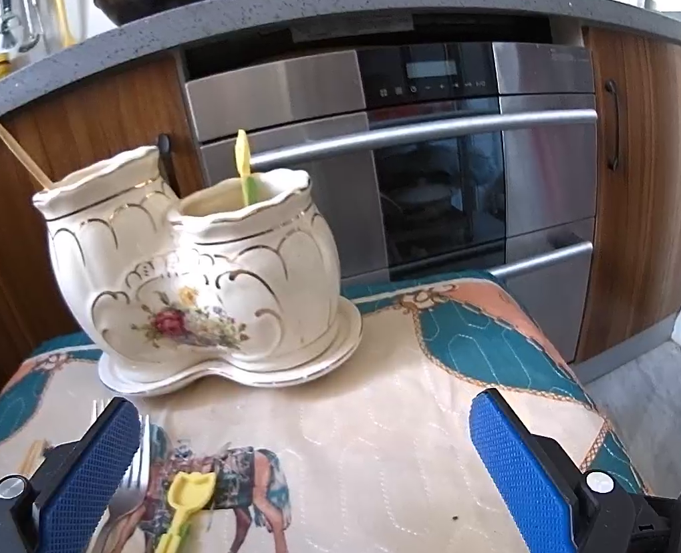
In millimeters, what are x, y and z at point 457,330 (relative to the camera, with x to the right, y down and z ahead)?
(78, 36, 264)

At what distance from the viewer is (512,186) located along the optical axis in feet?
1.804

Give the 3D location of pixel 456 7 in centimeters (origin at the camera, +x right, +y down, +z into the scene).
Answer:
(14.7, -32.3, 40.7)

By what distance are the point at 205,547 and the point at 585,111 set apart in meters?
0.635

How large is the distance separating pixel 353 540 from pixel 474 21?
0.647m

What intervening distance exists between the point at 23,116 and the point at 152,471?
1.440 feet

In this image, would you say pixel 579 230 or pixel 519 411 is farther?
pixel 579 230

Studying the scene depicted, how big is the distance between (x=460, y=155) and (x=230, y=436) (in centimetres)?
44.7

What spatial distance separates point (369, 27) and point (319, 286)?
47.5cm

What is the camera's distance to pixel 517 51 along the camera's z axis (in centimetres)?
46.7

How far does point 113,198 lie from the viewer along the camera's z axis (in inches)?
7.43

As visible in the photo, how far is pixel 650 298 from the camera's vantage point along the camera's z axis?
2.474ft

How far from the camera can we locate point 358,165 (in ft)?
1.596

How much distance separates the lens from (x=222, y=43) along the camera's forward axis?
437 mm

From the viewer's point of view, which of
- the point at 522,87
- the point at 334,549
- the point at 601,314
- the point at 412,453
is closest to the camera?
the point at 334,549

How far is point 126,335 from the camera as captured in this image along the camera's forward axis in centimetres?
21.0

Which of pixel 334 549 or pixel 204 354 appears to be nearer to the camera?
pixel 334 549

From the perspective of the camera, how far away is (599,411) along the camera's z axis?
0.186m

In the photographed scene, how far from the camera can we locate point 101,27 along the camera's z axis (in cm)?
75.0

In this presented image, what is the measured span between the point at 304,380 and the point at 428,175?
1.220ft

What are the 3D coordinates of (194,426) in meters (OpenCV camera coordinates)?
(-0.086, 0.090, 0.223)

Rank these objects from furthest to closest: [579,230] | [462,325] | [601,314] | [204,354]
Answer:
[601,314] → [579,230] → [462,325] → [204,354]

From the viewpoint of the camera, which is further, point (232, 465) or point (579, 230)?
point (579, 230)
